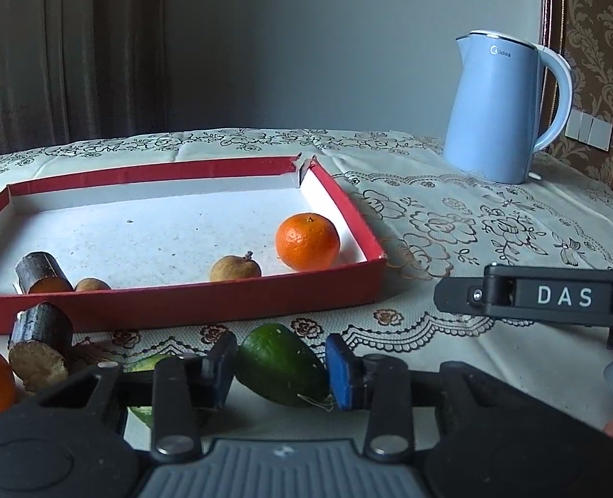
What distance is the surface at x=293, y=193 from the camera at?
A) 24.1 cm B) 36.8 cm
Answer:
B
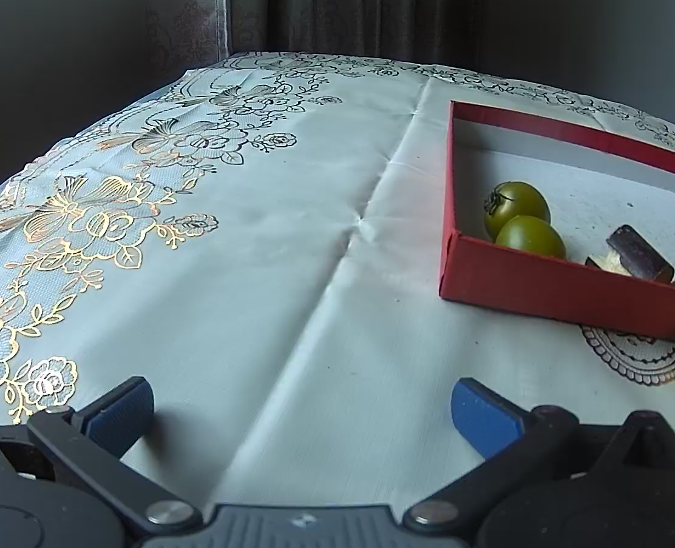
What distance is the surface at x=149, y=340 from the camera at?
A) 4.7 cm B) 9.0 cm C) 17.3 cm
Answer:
C
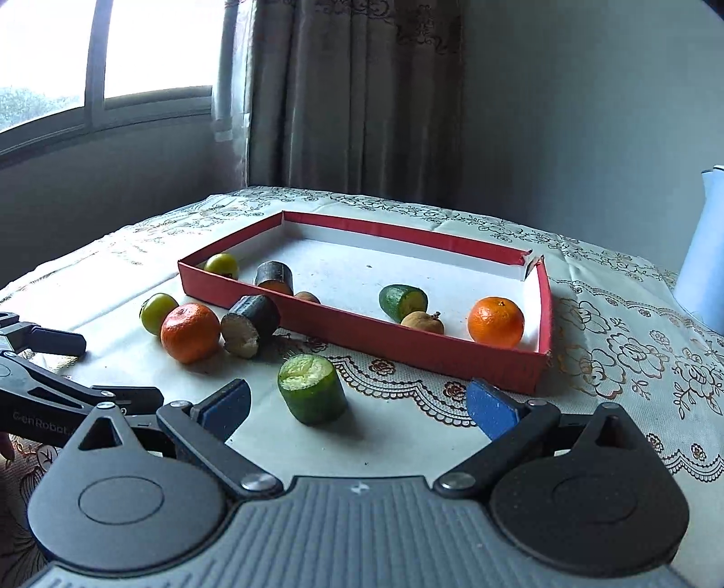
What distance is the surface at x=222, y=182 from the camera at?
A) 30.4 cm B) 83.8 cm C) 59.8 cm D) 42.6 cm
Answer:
B
